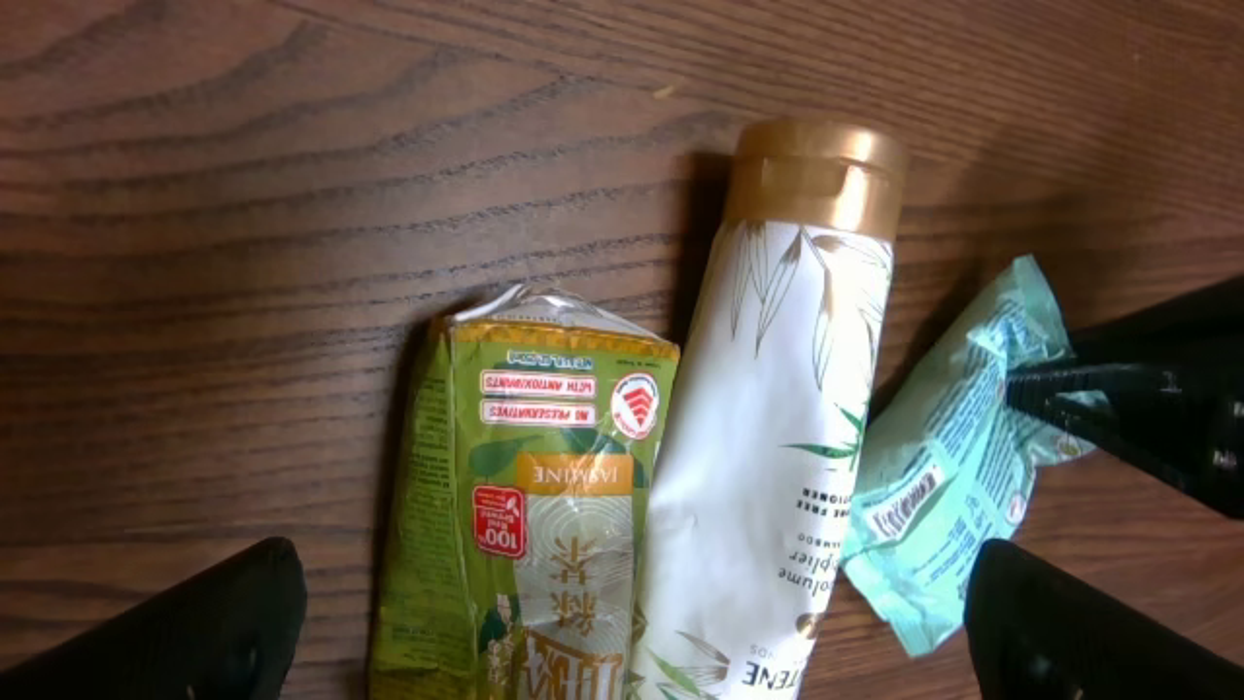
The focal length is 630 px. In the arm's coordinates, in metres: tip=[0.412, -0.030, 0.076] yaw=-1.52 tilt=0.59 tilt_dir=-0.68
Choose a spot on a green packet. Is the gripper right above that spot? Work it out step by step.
Green packet: at (547, 376)
Where the gripper would land: (543, 509)
Offset right in the picture ≈ 0.000 m
Offset up in the picture ≈ 0.027 m
Picture right, in the arm's axes = (cos(yaw), sin(yaw)) = (cos(-1.52), sin(-1.52)) = (0.051, -0.999)
Picture up, in the arm's axes = (-sin(yaw), cos(yaw)) = (0.999, 0.051)
Move = offset right * picture right + offset up * picture up = 0.000 * (0.051, -0.999) + 0.027 * (0.999, 0.051) = (0.027, 0.001) m
Target = tip + move = (0.412, -0.030) + (0.027, 0.001) = (0.439, -0.029) m
Length of the move = sqrt(0.027^2 + 0.001^2) = 0.027 m
Lined up (within 0.02 m)? 0.027 >= 0.02, so no
